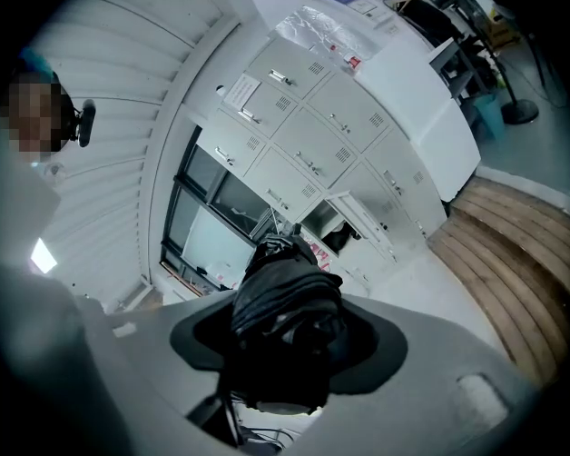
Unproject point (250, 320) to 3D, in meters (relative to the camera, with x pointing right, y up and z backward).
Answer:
(-0.020, -0.054, -0.070)

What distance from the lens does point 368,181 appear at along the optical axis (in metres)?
0.695

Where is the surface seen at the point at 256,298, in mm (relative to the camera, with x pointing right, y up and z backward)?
(-18, -43, -78)

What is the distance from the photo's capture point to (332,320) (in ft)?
0.236

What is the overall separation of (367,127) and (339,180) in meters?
0.336

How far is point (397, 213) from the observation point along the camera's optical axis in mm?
736

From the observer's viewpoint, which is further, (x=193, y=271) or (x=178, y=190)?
(x=193, y=271)

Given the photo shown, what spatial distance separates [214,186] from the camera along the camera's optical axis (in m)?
1.574

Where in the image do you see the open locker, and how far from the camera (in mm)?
[337, 228], 946 mm

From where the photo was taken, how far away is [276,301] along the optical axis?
75 millimetres

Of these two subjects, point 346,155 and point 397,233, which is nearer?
point 346,155

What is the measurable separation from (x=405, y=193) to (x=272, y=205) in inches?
33.33

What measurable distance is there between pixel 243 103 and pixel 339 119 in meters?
0.549

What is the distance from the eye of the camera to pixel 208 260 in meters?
2.303

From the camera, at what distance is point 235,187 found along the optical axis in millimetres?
1695

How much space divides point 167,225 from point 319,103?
293.0 centimetres

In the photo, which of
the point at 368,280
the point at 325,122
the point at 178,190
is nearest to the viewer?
the point at 325,122

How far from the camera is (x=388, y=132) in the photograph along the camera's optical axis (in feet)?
1.813
